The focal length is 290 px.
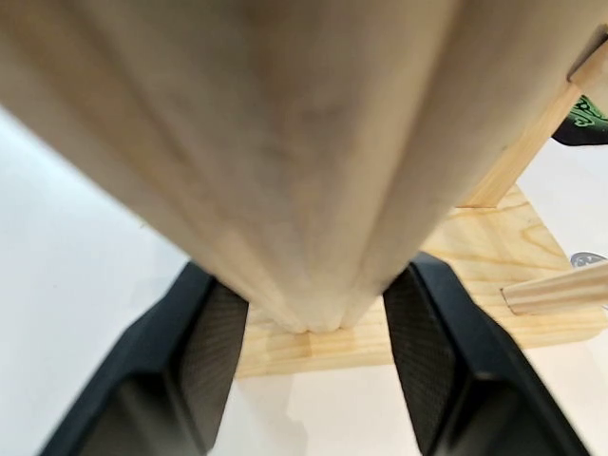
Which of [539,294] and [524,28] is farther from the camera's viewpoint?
[539,294]

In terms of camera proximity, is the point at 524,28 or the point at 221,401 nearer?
the point at 524,28

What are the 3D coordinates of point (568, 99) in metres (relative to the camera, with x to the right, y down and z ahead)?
(0.150, -0.082, 0.165)

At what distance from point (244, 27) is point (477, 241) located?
244mm

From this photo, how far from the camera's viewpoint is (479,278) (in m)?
0.211

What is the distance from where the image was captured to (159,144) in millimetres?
50

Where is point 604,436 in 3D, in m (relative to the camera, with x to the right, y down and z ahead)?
(0.171, 0.114, 0.160)

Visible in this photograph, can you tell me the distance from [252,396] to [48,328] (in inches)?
4.92

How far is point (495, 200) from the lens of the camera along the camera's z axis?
254 mm

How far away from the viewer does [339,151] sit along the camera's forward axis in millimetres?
52

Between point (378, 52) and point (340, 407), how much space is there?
0.534ft

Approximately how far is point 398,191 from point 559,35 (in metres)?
0.034

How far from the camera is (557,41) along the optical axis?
4.3 centimetres

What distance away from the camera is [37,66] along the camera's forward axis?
0.044 m

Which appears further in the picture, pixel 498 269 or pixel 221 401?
pixel 498 269

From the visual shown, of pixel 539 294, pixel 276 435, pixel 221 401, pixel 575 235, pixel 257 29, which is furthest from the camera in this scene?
pixel 575 235

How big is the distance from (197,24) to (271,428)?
0.164 meters

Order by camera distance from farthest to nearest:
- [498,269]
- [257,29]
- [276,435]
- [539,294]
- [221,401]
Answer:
1. [498,269]
2. [539,294]
3. [276,435]
4. [221,401]
5. [257,29]

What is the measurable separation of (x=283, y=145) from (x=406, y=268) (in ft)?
0.142

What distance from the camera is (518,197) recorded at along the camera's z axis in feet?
0.921

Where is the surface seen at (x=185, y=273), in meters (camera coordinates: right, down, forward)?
(-0.030, 0.008, 0.069)

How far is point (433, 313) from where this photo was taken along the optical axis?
0.062m

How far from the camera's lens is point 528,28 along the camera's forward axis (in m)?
0.042
